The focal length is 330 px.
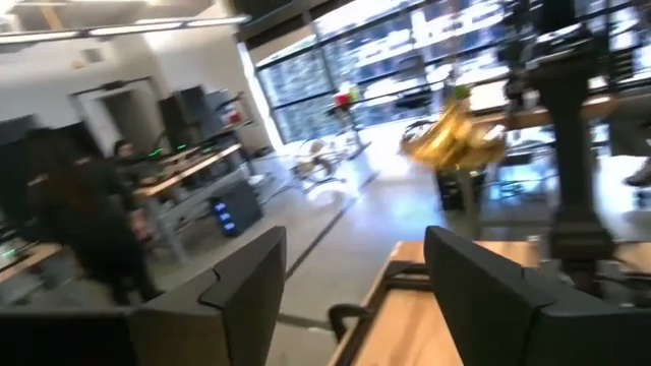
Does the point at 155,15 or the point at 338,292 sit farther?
the point at 155,15

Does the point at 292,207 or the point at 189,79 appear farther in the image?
the point at 189,79

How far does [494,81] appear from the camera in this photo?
2.23 meters

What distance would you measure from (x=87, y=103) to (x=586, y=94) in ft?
18.03

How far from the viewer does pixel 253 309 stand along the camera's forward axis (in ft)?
0.24

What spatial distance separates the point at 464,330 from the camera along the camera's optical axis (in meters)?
0.08

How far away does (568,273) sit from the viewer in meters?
0.56

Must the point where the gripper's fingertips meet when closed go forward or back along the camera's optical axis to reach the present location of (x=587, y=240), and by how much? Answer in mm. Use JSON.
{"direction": "forward", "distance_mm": 419}

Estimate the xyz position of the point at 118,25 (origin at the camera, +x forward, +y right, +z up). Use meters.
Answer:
(4.430, -2.842, 2.184)

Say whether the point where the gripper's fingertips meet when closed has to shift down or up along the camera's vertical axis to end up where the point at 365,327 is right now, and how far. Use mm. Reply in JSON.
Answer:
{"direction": "down", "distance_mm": 275}

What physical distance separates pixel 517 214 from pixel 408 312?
1.89 metres

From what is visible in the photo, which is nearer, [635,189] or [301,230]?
[635,189]

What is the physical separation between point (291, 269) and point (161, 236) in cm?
175.2

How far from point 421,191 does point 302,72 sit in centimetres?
323.9

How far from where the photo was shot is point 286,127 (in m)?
6.08

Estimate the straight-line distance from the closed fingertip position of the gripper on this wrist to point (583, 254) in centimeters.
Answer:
60.3

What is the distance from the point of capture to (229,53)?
5724 millimetres

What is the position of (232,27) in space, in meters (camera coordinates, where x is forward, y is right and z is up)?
(5.700, -1.654, 2.760)

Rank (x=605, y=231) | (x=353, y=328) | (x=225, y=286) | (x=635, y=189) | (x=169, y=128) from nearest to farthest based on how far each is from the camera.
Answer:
(x=225, y=286) → (x=605, y=231) → (x=353, y=328) → (x=635, y=189) → (x=169, y=128)

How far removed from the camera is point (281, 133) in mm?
6162

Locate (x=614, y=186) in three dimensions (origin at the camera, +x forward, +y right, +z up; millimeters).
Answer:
(2318, 2047, -2)

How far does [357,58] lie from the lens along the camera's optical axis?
5033 millimetres

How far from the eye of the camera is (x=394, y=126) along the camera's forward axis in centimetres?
520.6

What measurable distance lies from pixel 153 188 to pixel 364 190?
225.7cm

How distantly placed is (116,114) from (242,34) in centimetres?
246.1

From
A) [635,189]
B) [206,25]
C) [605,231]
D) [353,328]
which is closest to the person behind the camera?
[605,231]

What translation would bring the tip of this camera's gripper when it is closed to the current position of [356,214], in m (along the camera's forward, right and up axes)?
(3.236, 0.285, -0.261)
